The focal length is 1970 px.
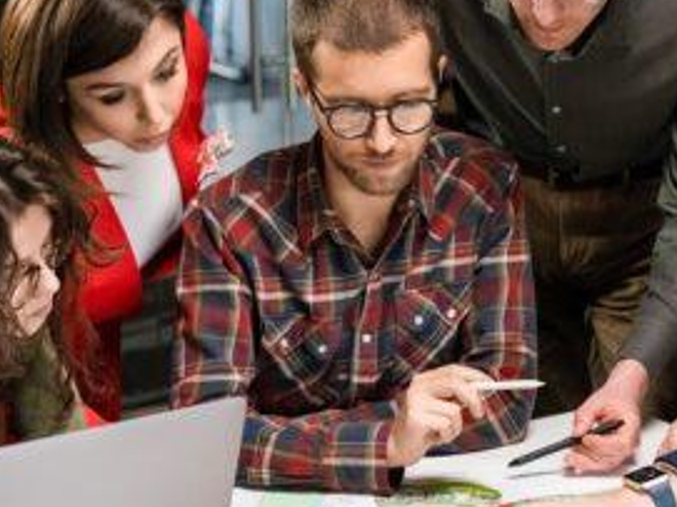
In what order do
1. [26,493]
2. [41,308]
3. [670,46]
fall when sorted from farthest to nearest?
[670,46], [41,308], [26,493]

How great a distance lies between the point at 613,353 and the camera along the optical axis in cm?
275

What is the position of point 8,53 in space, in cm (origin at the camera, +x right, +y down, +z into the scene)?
(-37, -22, 220)

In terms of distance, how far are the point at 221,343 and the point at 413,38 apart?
0.39 metres

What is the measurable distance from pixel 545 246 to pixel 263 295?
742 millimetres

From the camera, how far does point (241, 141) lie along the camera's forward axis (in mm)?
5022

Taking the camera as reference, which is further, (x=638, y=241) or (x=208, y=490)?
(x=638, y=241)

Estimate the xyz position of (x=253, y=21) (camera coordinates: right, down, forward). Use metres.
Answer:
(-0.21, -0.58, 4.94)

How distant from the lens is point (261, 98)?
499 centimetres

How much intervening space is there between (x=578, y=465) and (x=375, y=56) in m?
0.49

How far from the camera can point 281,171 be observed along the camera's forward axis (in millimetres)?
2254

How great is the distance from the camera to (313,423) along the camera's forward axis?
212 centimetres

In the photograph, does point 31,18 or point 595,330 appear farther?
point 595,330

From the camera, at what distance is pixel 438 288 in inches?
88.2

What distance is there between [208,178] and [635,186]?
66cm

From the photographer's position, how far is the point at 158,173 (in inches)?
94.8

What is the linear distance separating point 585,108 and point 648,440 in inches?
22.6

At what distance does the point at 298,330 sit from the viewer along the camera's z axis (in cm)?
220

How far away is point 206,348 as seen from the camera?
7.01 feet

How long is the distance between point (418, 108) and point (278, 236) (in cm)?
22

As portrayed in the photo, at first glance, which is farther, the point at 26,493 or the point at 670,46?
the point at 670,46

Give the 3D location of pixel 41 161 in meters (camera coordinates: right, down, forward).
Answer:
(-0.30, -0.09, 2.01)

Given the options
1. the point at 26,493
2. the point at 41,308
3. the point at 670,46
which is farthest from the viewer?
the point at 670,46
